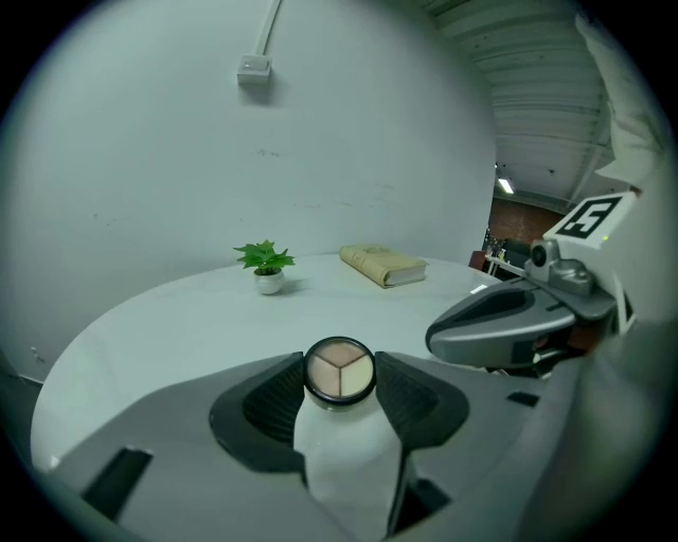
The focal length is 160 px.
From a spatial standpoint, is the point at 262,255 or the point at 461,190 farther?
the point at 461,190

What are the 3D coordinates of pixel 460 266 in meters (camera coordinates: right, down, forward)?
(0.521, -0.032, 0.583)

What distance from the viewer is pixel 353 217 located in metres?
0.58

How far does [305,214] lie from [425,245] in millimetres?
687

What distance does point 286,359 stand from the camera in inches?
3.92

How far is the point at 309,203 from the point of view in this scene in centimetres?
49.2

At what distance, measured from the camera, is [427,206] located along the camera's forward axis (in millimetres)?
736

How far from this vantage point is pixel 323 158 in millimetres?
451

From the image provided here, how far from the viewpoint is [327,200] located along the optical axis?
0.51 meters

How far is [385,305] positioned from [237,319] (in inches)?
10.51

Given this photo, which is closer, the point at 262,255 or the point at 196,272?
the point at 262,255

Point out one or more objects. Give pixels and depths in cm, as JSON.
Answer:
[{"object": "compact", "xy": [339, 374], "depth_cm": 10.9}]

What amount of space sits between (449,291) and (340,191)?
0.47 metres

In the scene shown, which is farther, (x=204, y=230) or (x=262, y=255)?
(x=204, y=230)

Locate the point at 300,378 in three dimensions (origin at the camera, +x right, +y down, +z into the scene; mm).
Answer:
(-28, 77, 103)

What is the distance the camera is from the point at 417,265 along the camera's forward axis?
391 millimetres

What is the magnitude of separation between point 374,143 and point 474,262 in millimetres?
1478

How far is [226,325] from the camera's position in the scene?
0.714ft
